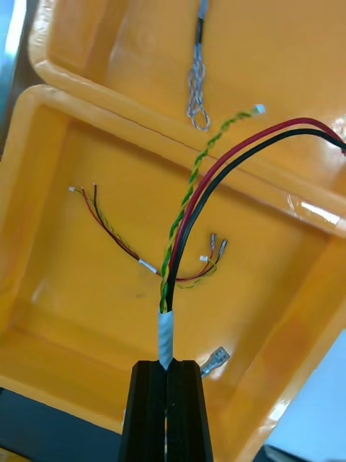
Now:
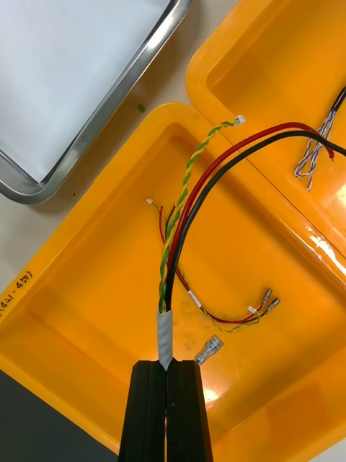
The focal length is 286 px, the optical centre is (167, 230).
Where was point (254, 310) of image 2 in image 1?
[207, 259]
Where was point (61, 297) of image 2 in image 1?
[34, 304]
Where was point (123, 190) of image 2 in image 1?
[46, 187]
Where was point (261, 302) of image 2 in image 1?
[210, 248]
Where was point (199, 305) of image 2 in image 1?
[154, 271]
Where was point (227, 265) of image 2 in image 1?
[164, 223]
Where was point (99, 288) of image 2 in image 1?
[62, 284]
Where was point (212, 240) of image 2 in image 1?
[140, 204]
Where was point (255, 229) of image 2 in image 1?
[174, 180]
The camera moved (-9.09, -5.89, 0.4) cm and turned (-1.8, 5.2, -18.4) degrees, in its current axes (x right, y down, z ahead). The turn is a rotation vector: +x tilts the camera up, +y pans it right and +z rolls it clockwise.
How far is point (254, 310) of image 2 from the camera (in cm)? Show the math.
Same point in image 1: (207, 259)
Lens distortion: small
Without the rotation = (207, 259) rotated by (1.8, -5.2, 18.4) degrees = (172, 257)
Disparity in x = 172 - 254 = -82 px
Pixels from centre = 172 - 167 = 5 px
Depth = (focal length * move right - pixels from centre * move ahead) / disparity = (286 * (-9.09) - 5 * 0.4) / (-82) = (-2599.74 - 2) / (-82) = -2601.74 / (-82) = 31.7 cm
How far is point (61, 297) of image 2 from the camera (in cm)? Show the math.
Same point in image 1: (34, 304)
Lens distortion: small
Without the rotation = (34, 304) rotated by (1.8, -5.2, 18.4) degrees = (-14, 246)
Disparity in x = -14 - 61 = -75 px
Pixels from centre = -14 - 167 = -181 px
Depth = (focal length * move right - pixels from centre * move ahead) / disparity = (286 * (-9.09) - (-181) * 0.4) / (-75) = (-2599.74 - (-72.4)) / (-75) = -2527.34 / (-75) = 33.7 cm
